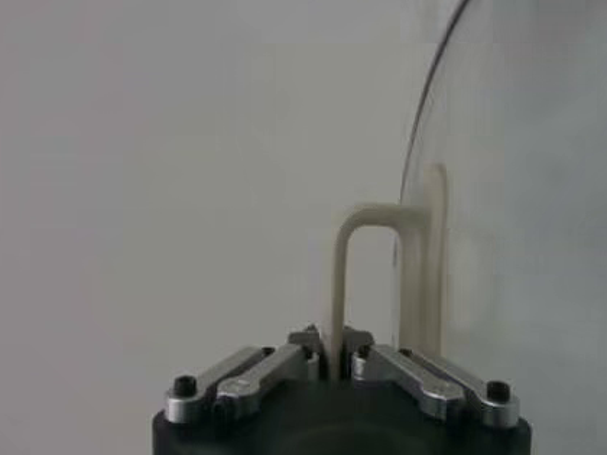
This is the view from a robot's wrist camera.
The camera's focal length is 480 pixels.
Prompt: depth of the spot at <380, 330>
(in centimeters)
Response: 60.6

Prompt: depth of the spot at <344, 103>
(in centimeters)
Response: 58.1

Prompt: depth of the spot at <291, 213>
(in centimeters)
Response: 59.5

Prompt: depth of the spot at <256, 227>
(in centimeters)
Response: 59.8

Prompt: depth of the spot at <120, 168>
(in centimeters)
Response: 59.6

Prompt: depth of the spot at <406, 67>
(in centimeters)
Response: 57.5

